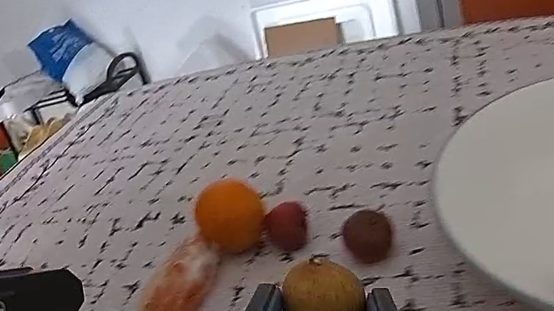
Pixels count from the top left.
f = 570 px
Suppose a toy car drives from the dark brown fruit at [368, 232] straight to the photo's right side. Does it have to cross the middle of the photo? no
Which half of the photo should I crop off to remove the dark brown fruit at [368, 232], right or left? right
